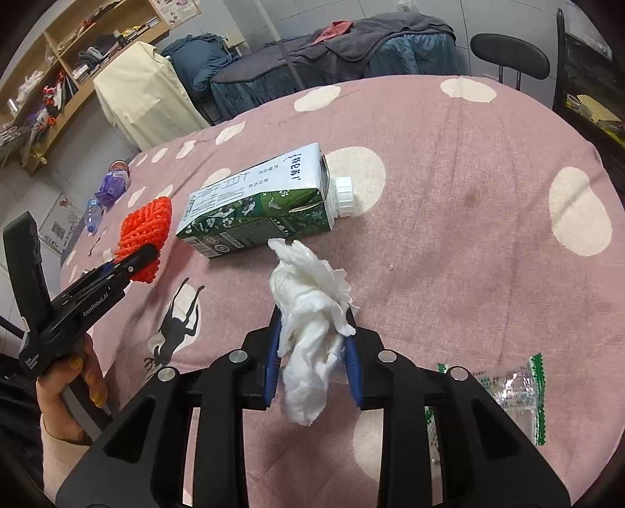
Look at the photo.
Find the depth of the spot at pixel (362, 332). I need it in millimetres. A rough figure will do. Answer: Approximately 91 mm.
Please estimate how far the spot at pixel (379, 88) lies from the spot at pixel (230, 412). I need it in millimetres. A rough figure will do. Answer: Approximately 322 mm.
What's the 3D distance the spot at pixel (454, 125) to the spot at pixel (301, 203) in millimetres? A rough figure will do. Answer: Approximately 151 mm.
